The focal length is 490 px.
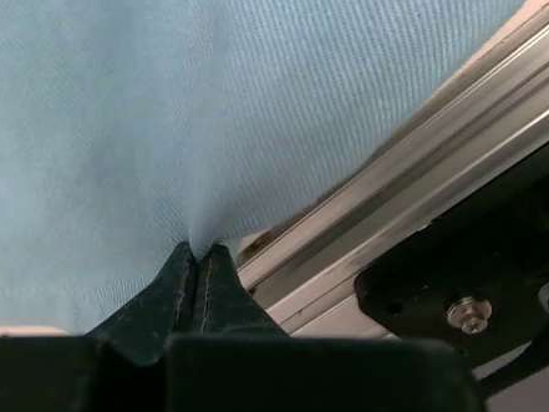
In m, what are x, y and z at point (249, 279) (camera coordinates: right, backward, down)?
(-0.010, -0.189, 0.028)

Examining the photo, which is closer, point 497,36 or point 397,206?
point 497,36

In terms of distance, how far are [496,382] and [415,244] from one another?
92 millimetres

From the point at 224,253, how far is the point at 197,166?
27mm

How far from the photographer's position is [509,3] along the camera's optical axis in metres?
0.119

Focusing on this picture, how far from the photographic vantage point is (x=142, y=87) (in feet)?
0.441

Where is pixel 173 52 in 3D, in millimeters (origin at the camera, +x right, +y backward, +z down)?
(-27, -128, -41)

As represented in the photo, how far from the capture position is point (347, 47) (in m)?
0.121

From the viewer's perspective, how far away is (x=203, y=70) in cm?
12.8

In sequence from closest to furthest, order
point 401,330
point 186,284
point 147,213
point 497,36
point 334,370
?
point 334,370, point 186,284, point 497,36, point 147,213, point 401,330

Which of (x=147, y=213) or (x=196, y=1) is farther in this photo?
(x=147, y=213)

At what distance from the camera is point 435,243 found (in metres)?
0.173

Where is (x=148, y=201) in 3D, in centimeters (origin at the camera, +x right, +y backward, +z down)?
(-4.0, -15.3, -0.2)

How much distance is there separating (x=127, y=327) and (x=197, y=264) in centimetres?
4.3

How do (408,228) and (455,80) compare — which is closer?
(455,80)

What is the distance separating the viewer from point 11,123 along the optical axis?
140 millimetres

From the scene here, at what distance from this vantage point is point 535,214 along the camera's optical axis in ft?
0.548

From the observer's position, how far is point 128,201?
0.155 m

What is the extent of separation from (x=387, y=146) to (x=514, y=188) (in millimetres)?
43

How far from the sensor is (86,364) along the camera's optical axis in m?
0.037

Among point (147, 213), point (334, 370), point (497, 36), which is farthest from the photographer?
point (147, 213)

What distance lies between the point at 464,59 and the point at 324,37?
0.122 ft

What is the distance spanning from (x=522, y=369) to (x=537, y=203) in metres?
0.087
